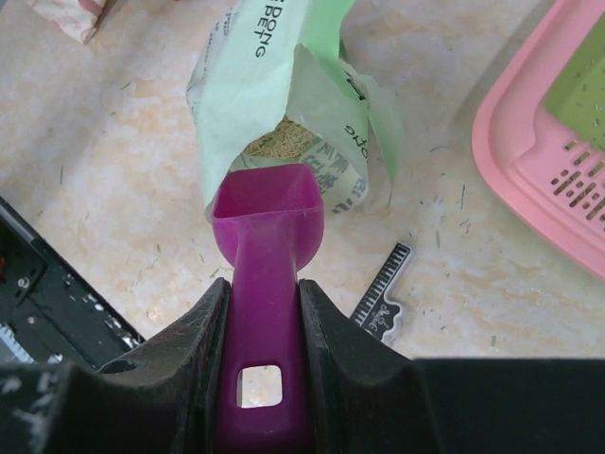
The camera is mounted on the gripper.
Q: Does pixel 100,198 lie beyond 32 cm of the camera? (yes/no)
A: yes
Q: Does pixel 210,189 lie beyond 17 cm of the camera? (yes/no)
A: yes
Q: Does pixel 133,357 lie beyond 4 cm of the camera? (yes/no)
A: yes
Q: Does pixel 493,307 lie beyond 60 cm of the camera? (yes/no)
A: no
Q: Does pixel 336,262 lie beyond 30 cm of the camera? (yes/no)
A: yes
